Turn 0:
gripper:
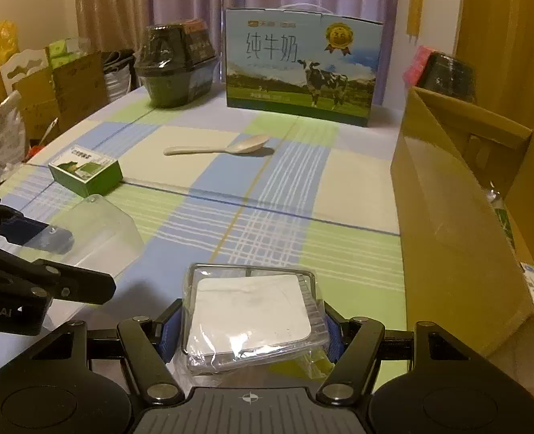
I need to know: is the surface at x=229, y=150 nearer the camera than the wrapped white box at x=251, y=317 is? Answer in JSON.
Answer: {"result": false}
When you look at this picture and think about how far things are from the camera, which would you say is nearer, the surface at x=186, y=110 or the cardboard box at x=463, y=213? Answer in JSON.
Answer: {"result": "cardboard box at x=463, y=213"}
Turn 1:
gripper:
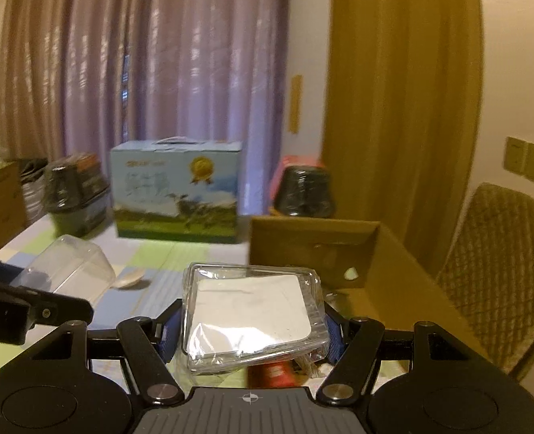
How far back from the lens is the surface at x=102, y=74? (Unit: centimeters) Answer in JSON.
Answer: {"result_cm": 128.3}
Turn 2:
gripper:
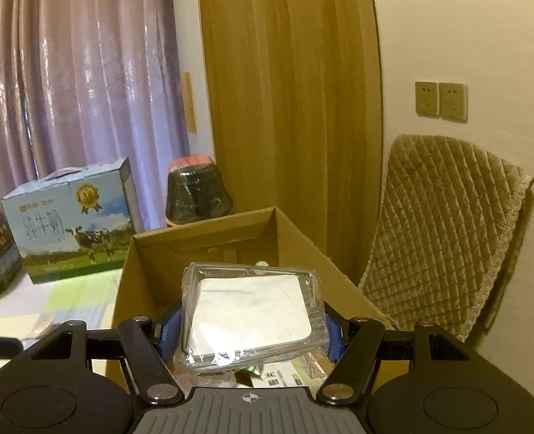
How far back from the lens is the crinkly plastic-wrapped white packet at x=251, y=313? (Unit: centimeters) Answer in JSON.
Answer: {"result_cm": 12.0}
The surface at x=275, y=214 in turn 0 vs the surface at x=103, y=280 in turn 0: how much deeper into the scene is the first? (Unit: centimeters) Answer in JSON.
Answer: {"result_cm": 17.3}
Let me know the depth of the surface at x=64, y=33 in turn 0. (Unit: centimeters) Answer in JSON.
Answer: {"result_cm": 134.5}
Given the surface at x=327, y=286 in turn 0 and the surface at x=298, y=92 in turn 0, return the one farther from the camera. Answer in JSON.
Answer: {"result": "surface at x=298, y=92 in turn 0"}
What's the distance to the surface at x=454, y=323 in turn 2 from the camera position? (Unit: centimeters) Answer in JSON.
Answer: {"result_cm": 54.9}
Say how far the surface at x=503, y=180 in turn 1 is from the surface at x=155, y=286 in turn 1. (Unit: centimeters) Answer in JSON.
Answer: {"result_cm": 88.5}
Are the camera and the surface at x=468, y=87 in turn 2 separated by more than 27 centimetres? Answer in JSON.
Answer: {"result": true}
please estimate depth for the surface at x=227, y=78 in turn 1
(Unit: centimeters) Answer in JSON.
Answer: {"result_cm": 138.3}
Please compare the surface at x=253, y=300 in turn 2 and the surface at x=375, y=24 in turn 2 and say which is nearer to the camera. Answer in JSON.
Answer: {"result": "surface at x=253, y=300 in turn 2"}
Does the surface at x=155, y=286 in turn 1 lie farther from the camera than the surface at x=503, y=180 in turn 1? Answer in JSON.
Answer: {"result": false}
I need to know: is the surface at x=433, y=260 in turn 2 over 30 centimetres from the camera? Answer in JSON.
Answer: {"result": true}
